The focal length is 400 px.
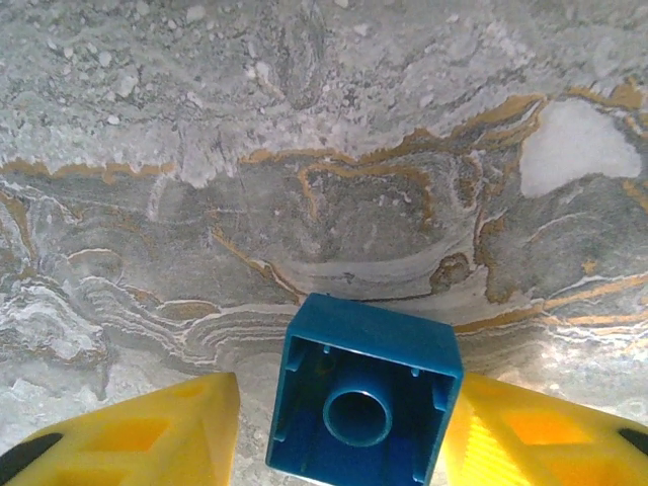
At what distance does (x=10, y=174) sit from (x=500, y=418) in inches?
5.01

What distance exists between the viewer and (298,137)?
3.40 inches

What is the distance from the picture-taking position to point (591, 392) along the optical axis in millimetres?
87

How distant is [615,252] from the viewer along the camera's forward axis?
0.261ft

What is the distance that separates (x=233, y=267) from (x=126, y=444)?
0.04 meters

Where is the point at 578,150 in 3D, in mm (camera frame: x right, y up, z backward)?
(49, 18, -77)

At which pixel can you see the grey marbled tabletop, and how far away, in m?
[304, 152], 0.087 m

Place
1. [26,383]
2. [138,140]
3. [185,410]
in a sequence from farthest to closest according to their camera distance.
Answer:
[26,383]
[138,140]
[185,410]

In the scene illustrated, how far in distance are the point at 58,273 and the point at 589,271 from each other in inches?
5.13

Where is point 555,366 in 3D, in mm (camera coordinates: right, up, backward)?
(50, -27, -87)

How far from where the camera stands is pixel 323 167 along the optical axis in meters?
0.09

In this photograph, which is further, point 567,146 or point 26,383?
point 26,383

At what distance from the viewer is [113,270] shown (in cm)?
10.3

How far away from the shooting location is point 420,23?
7.7 cm

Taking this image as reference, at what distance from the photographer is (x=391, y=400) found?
0.255ft

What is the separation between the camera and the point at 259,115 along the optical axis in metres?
0.09

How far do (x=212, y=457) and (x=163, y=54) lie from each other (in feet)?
0.28

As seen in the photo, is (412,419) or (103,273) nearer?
(412,419)
